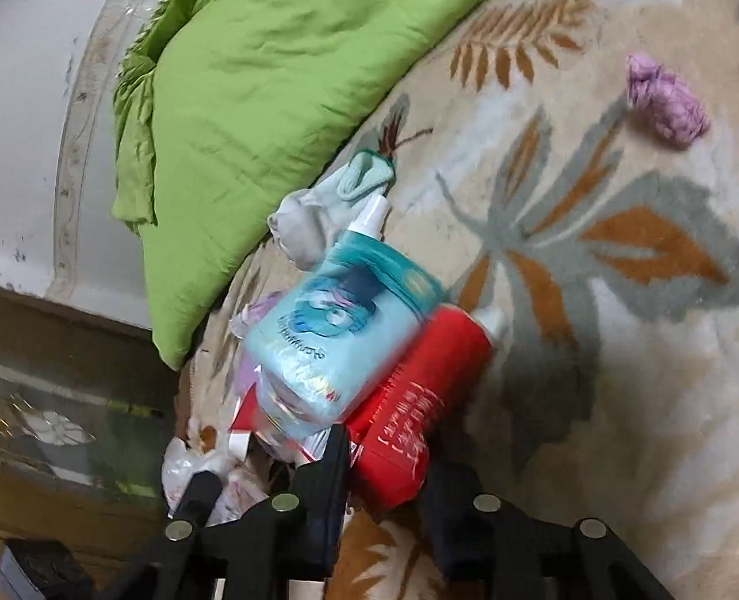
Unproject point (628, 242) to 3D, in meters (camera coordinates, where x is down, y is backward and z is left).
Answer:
(-0.023, -0.096, -0.088)

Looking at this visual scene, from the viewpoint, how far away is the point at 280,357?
124 millimetres

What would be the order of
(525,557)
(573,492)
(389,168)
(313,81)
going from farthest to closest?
1. (313,81)
2. (389,168)
3. (573,492)
4. (525,557)

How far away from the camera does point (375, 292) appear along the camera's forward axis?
0.136 m

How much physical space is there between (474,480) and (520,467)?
3.1 centimetres

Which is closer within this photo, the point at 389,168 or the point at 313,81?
the point at 389,168

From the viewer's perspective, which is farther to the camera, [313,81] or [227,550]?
[313,81]

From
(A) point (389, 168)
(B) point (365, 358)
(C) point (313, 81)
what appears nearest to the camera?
(B) point (365, 358)

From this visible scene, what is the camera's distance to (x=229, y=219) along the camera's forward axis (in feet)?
1.404

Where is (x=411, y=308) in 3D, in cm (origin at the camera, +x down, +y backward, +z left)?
(0.3, -13.5, -1.6)

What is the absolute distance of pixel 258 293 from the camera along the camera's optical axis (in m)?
0.416

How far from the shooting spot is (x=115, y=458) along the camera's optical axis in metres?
0.744

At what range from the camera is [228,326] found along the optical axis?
44.9cm

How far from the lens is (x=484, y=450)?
117mm

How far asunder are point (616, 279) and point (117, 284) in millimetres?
1268

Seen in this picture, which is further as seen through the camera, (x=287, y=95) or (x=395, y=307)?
(x=287, y=95)

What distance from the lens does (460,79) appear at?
21.5 cm

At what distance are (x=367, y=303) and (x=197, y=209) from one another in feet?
1.355

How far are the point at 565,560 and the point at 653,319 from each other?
74 millimetres

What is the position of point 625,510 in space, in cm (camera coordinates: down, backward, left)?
(5.7, -6.6, -7.3)

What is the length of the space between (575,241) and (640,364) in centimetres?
5.3

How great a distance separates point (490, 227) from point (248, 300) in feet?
1.149

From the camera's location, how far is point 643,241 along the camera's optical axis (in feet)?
0.300
